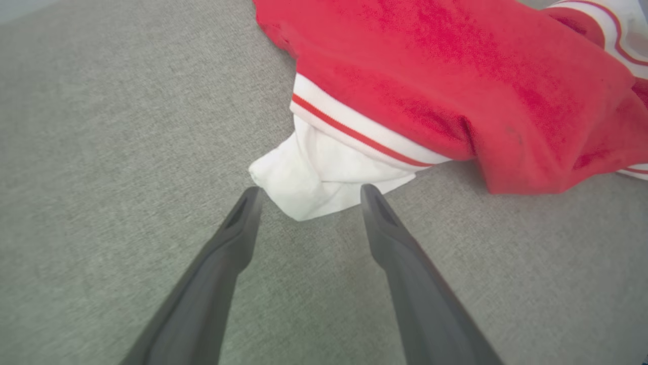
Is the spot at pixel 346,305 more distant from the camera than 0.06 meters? yes
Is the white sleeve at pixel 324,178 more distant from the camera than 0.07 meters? yes
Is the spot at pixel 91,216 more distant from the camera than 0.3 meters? no
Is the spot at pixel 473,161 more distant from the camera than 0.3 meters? no
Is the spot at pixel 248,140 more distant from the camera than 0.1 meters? yes
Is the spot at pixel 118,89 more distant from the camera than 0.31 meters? no
